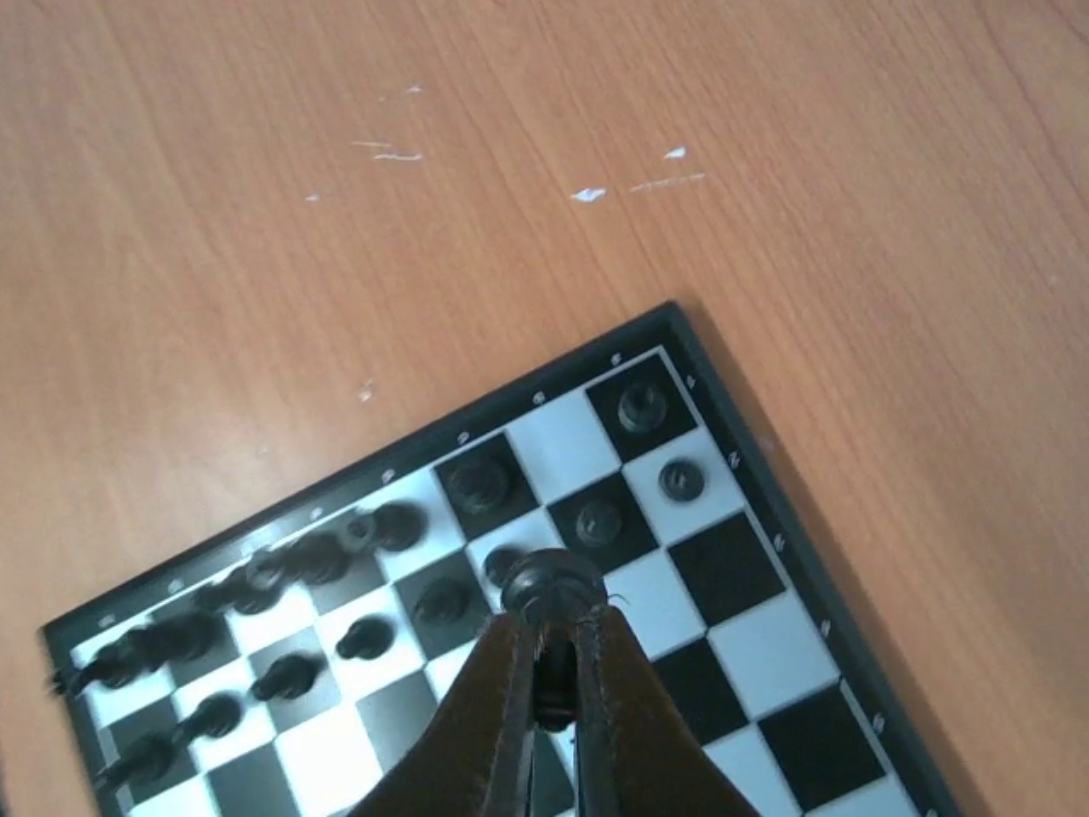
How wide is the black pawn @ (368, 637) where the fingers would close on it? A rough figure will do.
2 centimeters
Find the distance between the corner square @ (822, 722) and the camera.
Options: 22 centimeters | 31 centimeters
22 centimeters
